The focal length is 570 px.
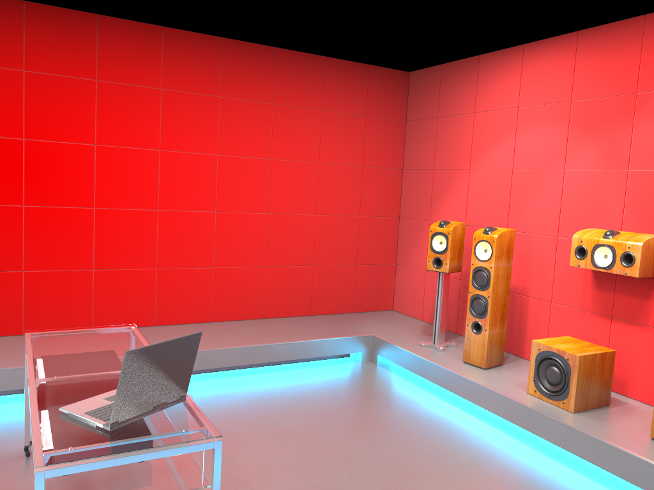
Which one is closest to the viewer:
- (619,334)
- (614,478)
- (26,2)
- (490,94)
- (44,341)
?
(44,341)

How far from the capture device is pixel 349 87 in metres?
5.50

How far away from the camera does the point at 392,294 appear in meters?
6.05

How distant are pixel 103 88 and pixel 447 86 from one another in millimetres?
3025

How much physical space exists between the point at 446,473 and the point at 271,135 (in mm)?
3274

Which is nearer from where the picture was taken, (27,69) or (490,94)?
(27,69)

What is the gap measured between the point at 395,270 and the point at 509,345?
5.51 ft

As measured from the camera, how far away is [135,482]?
194 cm

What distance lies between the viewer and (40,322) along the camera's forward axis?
443 centimetres

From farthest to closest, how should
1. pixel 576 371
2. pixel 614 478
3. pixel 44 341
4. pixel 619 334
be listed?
pixel 619 334 → pixel 576 371 → pixel 614 478 → pixel 44 341

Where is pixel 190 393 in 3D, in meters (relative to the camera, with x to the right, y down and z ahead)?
(-0.98, 1.06, 4.06)

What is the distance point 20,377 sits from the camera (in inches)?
145

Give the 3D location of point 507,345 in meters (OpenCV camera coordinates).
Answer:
(1.49, 0.83, 4.67)

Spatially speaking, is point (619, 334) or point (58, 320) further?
point (58, 320)

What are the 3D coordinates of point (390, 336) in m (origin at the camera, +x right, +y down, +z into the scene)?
(0.56, 0.81, 4.98)

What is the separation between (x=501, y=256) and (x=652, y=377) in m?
1.22

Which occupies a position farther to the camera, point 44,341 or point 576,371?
point 576,371

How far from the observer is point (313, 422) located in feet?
12.1

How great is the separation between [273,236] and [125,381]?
11.6ft

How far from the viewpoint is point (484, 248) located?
4178 mm

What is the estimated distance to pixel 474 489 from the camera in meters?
2.95

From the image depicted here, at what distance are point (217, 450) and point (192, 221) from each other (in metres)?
3.28

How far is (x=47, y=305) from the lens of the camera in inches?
175
